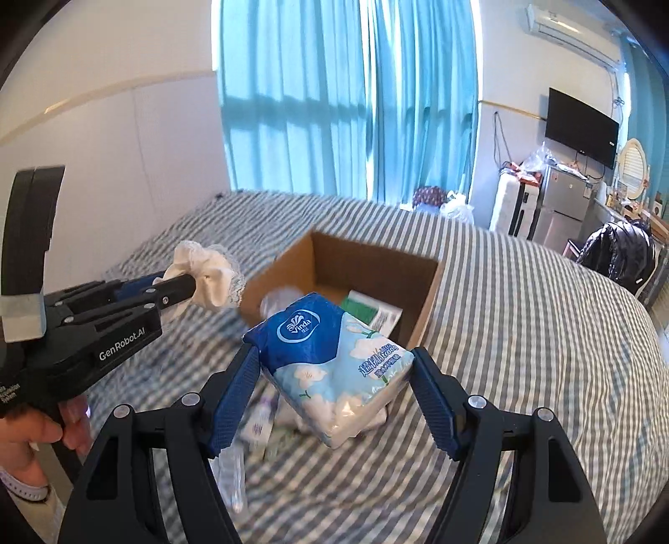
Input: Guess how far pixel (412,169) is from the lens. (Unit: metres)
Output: 2.179 m
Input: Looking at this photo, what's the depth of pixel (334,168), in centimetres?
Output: 159.8 cm
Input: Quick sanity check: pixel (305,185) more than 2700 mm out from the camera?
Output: no
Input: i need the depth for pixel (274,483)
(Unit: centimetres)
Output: 22.3 cm
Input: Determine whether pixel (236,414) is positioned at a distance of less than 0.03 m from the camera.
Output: no
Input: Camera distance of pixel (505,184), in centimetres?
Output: 143.2 cm
